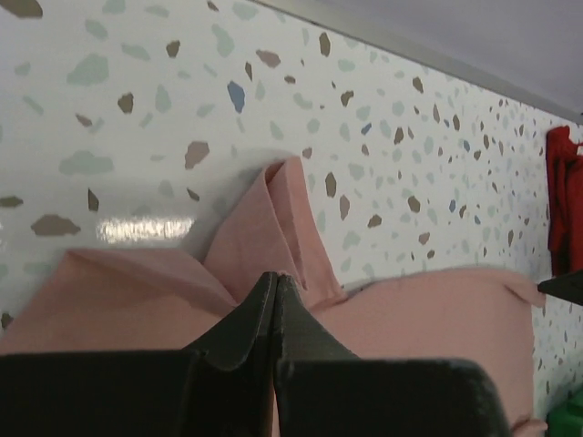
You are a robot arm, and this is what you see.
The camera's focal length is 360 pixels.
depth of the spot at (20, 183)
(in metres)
Somewhere near 0.177 m.
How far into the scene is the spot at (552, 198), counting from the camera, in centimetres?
56.7 cm, roughly.
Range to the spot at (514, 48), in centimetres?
Depth: 40.2 cm.
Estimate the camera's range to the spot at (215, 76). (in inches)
9.4 in from the camera.
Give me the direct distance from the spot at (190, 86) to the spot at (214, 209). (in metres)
Somewhere around 0.082 m.
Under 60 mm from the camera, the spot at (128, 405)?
yes
